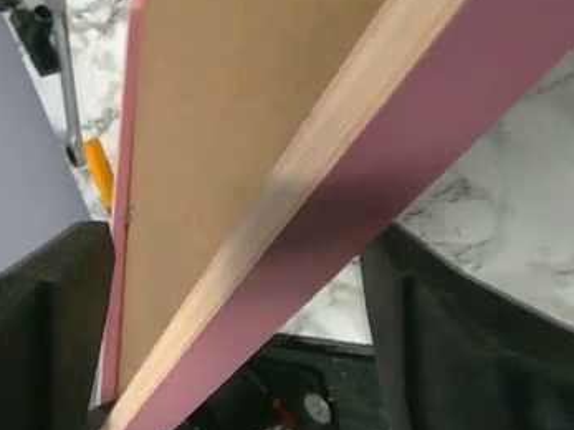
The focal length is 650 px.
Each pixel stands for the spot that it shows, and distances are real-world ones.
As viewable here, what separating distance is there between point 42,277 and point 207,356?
8.9 centimetres

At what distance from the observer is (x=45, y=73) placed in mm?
649

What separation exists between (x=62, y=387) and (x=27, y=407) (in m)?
0.014

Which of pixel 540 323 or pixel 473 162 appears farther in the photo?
pixel 473 162

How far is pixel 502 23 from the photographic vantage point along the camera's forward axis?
78 millimetres

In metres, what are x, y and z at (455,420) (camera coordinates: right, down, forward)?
(0.019, 0.023, 0.076)

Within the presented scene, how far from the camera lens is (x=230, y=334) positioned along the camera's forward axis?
169 mm

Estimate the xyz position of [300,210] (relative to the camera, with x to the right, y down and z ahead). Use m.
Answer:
(0.002, -0.001, 0.118)

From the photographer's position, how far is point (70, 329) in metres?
0.108

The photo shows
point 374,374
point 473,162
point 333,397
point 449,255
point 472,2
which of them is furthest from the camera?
point 333,397

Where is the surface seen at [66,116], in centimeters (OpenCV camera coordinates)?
(-23.7, -10.6, 68.5)

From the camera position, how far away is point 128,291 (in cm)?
33.8

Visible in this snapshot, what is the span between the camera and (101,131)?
65.9cm

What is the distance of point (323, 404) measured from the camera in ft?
1.824

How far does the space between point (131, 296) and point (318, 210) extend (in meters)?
0.230

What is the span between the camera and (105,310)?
13.7cm

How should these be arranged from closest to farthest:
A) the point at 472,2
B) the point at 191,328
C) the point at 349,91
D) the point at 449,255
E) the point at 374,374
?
1. the point at 472,2
2. the point at 349,91
3. the point at 191,328
4. the point at 449,255
5. the point at 374,374

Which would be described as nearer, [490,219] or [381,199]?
[381,199]

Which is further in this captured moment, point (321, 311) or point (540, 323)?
point (321, 311)

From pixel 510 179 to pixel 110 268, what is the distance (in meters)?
0.252

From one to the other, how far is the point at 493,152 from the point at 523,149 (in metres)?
0.017

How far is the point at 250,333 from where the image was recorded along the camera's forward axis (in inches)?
6.56

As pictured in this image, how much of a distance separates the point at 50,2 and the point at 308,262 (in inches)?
22.02
